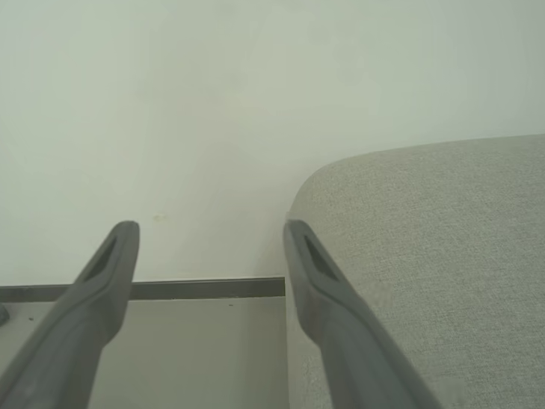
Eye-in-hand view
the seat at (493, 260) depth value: 288 mm
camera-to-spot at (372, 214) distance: 368 mm
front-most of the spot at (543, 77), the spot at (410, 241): the spot at (410, 241)
